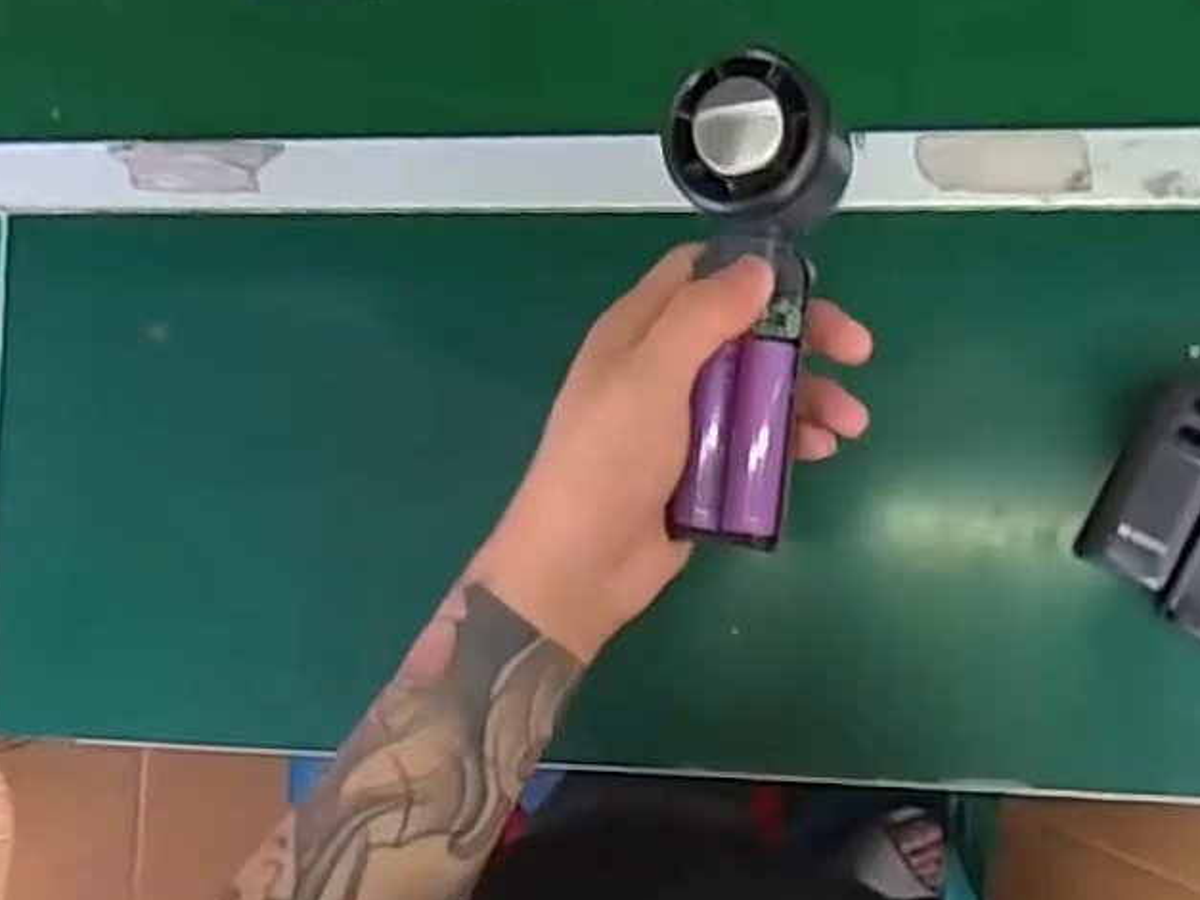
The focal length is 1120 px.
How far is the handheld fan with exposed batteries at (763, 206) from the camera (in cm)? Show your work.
Opposite edges: (757, 51), (757, 548)
Physical span ≈ 17.0 cm
Apparent span = 548 − 51 = 497 px
Distance from the camera = focal length × physical span ÷ apparent span = 1120 × 17.0 ÷ 497 = 38.3 cm
